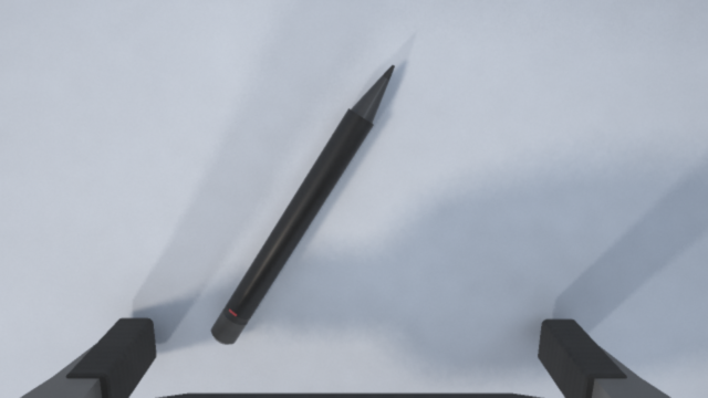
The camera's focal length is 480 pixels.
The vector from the pen @ (300, 212) to the point at (643, 69) has a length of 97 millimetres.
The estimated depth of the pen @ (300, 212) from the camera is 123 millimetres.
The estimated distance from the point at (393, 115) to the point at (391, 108) is 2 millimetres.
The straight-line distance between the point at (509, 55) and the point at (459, 143) is 25 millimetres.
Seen from the camera, the point at (391, 108) lies at a depth of 126 millimetres.
